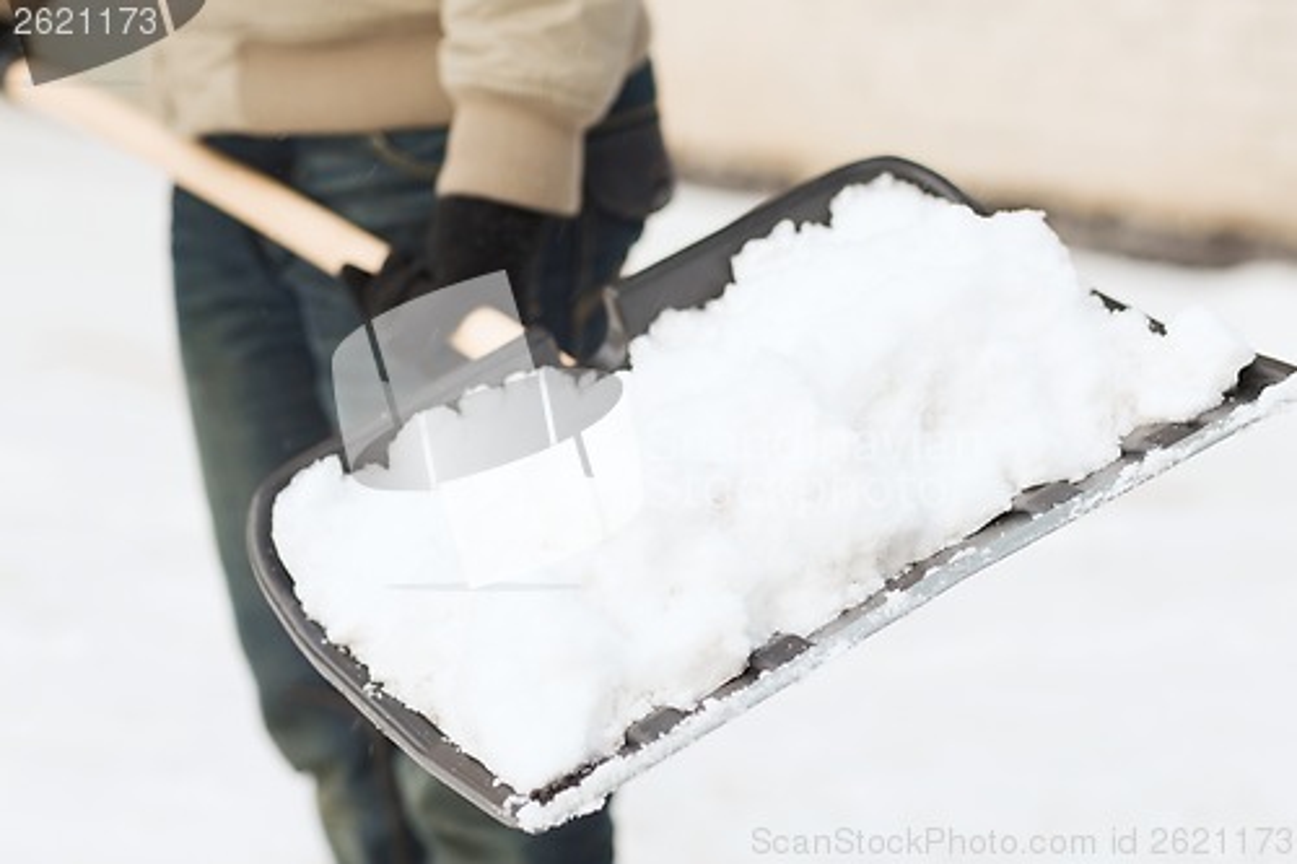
<question>will need to grip the black glove seen at column 463, row 255, how wide is it
Answer in m.</question>
<answer>0.10m</answer>
<question>Tell me the distance from the viewpoint to the black glove seen at column 463, row 255. Answer in m.</question>
<answer>1.79m</answer>
<question>Distance, the black glove seen at column 463, row 255 to the dark pants seen at column 289, row 413? Answer in m.</question>
<answer>0.24m</answer>
<question>Say the depth of the dark pants. Answer in m.</question>
<answer>1.96m</answer>
